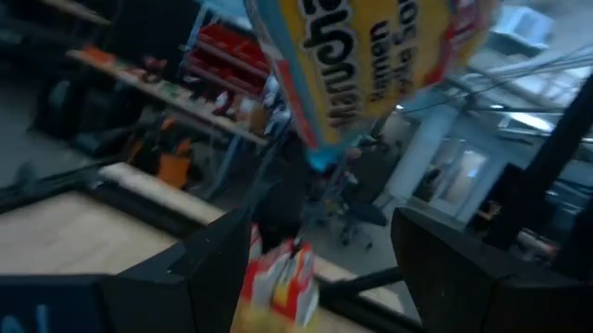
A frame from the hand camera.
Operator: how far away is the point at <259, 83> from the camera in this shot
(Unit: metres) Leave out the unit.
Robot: 3.668
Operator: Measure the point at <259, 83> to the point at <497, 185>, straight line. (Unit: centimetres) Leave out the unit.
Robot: 356.8
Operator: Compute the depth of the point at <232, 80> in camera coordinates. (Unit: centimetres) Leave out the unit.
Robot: 365.4
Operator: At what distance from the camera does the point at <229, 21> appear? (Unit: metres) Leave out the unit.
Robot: 3.654
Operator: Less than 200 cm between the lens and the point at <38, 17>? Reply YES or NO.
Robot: NO
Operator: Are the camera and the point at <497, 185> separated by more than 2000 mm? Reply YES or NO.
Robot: YES
